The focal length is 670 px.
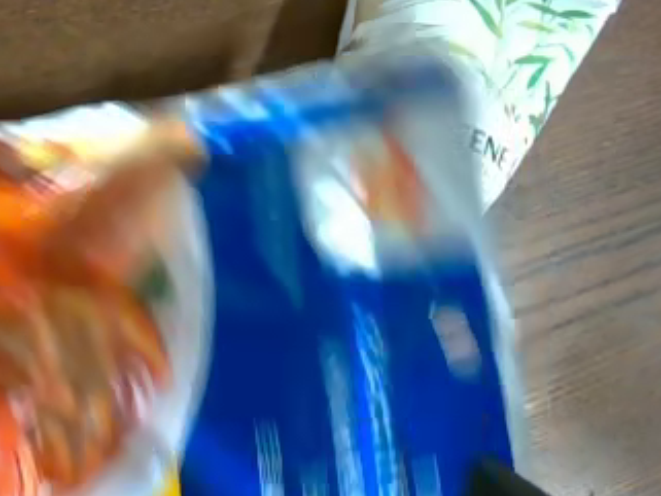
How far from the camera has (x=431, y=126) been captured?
0.166 meters

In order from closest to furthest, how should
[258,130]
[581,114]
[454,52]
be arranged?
[258,130], [454,52], [581,114]

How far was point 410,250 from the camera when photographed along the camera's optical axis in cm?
15.8

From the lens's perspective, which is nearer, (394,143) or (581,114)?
(394,143)

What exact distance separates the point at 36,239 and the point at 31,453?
44 millimetres

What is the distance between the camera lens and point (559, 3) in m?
0.195

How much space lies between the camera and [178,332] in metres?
0.139

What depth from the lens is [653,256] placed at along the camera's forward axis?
244mm

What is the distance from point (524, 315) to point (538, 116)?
7.2 centimetres

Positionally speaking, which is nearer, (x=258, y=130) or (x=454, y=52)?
(x=258, y=130)

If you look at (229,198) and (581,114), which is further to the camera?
(581,114)

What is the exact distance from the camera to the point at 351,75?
16.6 cm

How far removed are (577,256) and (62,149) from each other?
0.168 metres

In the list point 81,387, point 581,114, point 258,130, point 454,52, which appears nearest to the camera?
point 81,387

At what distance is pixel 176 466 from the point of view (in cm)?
13.7

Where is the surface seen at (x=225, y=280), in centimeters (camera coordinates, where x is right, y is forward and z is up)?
(-2.3, 14.4, -0.7)

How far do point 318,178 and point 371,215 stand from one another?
1.5cm

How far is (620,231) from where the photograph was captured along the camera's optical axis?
0.239 meters

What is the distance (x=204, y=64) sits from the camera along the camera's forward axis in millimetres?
184

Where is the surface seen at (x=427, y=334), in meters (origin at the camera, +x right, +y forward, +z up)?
(0.021, 0.157, -0.020)

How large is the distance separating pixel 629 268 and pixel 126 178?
17.5cm

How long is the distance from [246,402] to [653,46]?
0.597 feet

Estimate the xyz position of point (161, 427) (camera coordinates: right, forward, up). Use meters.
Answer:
(-0.036, 0.136, -0.038)
